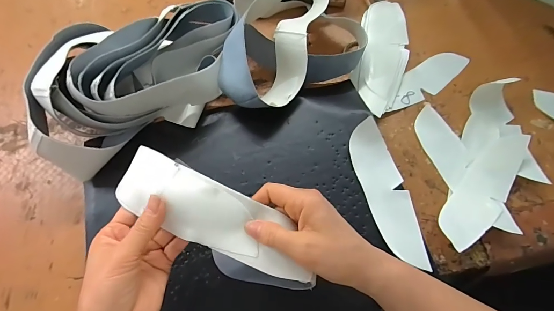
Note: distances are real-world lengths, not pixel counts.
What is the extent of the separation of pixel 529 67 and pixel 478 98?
131 mm

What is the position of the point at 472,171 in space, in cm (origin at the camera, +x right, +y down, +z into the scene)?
(27.4, 2.3, 42.5)

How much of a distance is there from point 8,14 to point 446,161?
796 mm

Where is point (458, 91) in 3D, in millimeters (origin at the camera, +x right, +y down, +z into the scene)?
(285, -100, 475)

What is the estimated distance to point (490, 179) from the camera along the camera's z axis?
0.42 metres

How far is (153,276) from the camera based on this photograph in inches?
11.33

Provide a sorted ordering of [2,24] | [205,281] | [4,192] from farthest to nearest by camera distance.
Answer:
[2,24] → [4,192] → [205,281]

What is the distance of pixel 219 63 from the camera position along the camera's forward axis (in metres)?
0.43

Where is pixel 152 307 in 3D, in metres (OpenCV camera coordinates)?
(-0.111, 0.136, 0.270)

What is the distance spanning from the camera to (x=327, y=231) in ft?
0.85

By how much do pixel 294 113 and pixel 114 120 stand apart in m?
0.25

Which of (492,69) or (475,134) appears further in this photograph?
(492,69)

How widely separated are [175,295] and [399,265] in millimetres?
257

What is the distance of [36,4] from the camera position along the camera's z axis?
1.862 feet

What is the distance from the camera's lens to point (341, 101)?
0.46 m

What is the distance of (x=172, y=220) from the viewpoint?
0.28m

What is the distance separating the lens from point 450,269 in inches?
15.00

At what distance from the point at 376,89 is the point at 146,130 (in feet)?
1.14

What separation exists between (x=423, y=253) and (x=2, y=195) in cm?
57.1

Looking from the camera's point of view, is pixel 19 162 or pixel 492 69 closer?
pixel 19 162

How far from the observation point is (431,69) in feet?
1.61

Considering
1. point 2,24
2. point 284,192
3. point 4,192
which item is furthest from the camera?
point 2,24
